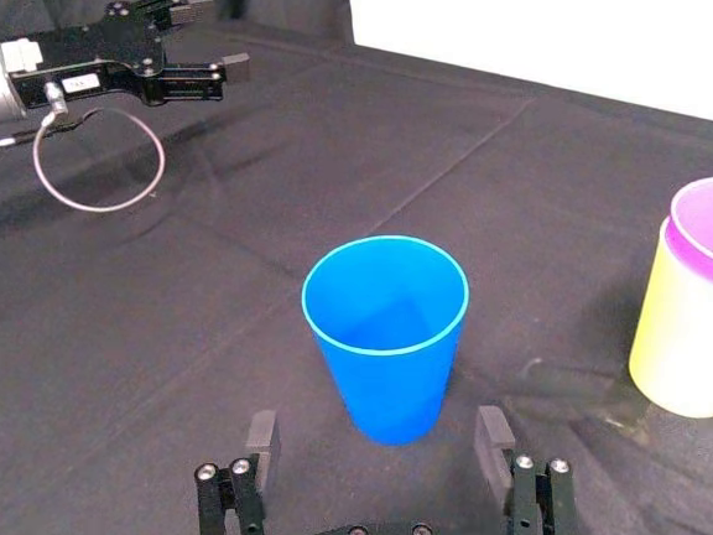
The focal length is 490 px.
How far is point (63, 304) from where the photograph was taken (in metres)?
0.324

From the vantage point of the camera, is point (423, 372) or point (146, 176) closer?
point (423, 372)

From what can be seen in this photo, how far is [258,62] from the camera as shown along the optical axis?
0.626 m

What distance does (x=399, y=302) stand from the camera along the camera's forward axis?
22.9 cm

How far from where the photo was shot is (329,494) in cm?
21.4

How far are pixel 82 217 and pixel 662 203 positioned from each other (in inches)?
17.54

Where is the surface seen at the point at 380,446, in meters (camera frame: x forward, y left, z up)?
(0.229, -0.011, -0.084)

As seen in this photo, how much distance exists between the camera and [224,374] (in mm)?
268

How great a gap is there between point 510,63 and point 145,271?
2.267ft

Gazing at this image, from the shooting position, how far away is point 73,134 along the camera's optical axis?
20.57 inches

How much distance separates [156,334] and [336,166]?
0.207 meters

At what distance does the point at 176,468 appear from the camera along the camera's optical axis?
0.755 ft

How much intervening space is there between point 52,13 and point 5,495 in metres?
0.693

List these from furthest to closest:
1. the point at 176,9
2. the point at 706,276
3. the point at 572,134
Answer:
1. the point at 572,134
2. the point at 176,9
3. the point at 706,276

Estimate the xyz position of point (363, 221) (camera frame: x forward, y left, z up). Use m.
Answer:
(0.359, -0.005, 0.034)

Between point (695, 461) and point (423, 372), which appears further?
point (695, 461)

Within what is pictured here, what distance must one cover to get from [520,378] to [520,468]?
107mm

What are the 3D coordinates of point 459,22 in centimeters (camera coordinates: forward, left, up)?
(81.9, -17.4, 41.2)

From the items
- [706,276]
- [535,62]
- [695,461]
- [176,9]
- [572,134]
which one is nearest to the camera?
[706,276]

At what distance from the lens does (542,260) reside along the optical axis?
0.310 metres

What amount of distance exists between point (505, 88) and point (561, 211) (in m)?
0.207

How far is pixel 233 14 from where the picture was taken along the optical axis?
32.48 inches

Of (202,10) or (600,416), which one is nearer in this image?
(600,416)
